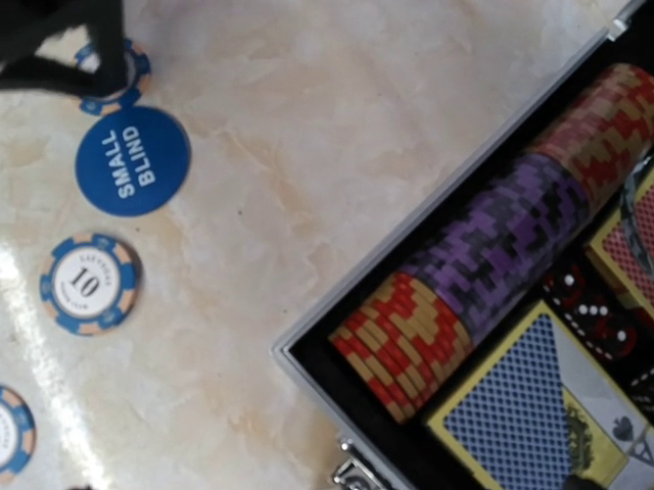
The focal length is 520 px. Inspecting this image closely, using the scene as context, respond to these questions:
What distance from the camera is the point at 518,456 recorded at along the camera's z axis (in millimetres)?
173

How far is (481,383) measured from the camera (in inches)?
7.03

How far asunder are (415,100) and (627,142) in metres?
0.09

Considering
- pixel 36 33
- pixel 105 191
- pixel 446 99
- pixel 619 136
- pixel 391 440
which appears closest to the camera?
pixel 36 33

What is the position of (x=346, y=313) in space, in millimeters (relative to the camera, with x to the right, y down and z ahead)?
(8, 23, 177)

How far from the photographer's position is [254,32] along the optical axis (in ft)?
0.75

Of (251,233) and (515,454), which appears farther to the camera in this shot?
(251,233)

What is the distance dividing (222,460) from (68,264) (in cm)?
9.8

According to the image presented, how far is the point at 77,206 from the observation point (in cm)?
20.6

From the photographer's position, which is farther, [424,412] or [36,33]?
[424,412]

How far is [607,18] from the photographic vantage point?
0.820 feet

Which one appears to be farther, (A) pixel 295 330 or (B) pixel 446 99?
(B) pixel 446 99

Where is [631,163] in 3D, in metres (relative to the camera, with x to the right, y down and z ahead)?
(0.123, -0.032, 0.188)

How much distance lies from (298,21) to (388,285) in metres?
0.14

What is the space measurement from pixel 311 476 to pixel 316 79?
167 millimetres

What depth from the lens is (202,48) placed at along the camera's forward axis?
22.6 centimetres

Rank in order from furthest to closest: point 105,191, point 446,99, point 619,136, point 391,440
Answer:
point 446,99 > point 105,191 > point 619,136 > point 391,440

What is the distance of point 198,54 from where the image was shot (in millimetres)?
225

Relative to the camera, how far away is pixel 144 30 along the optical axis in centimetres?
22.6

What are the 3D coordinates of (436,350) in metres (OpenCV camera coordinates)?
(0.036, 0.033, 0.162)

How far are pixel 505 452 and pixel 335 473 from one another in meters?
0.06

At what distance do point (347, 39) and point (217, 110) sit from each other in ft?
0.23

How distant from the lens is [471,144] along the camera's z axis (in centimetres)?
22.6
